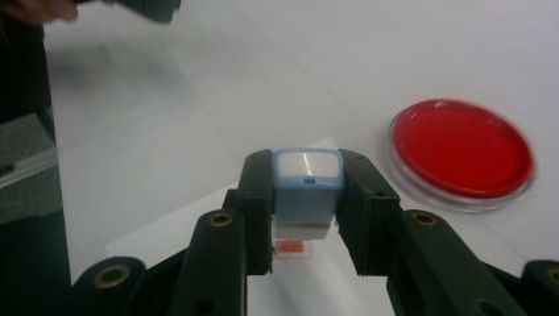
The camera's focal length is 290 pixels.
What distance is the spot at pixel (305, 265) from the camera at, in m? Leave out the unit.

0.145

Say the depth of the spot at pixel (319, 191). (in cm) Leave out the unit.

8.8

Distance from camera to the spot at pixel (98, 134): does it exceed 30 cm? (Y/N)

N.

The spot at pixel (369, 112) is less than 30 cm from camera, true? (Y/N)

Y.

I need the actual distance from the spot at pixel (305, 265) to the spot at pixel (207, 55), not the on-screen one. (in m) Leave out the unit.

0.214

